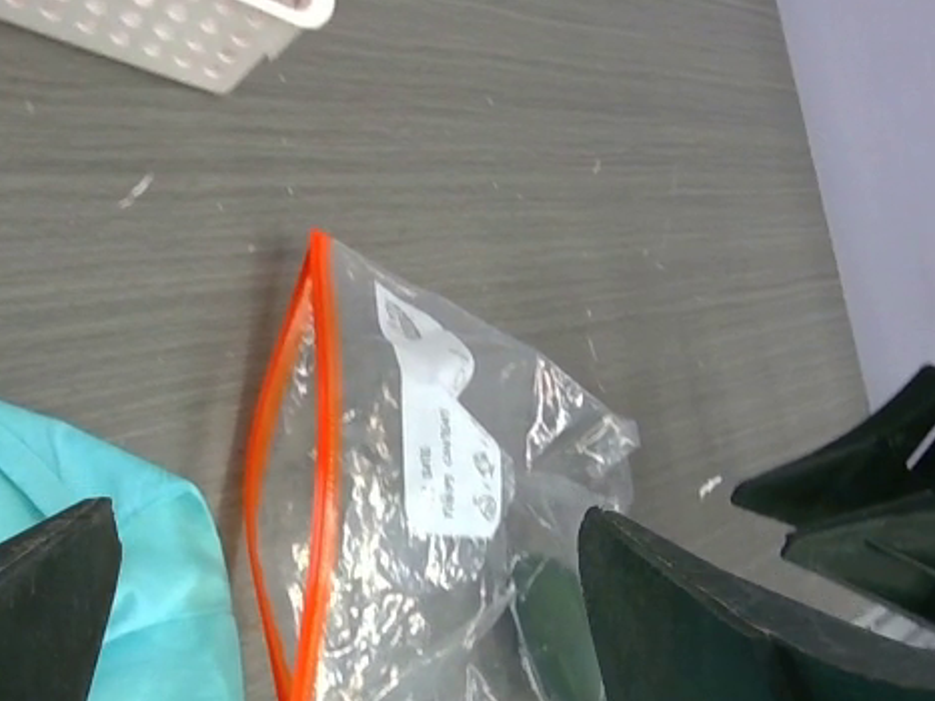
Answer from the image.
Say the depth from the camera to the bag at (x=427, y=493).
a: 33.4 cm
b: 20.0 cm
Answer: a
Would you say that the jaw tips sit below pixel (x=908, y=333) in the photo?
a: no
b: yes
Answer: b
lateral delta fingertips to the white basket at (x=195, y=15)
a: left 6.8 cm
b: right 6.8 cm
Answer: a
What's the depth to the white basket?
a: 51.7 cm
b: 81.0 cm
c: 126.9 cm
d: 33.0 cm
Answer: d
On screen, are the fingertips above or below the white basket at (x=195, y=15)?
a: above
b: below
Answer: b
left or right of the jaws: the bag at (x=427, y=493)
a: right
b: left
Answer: a
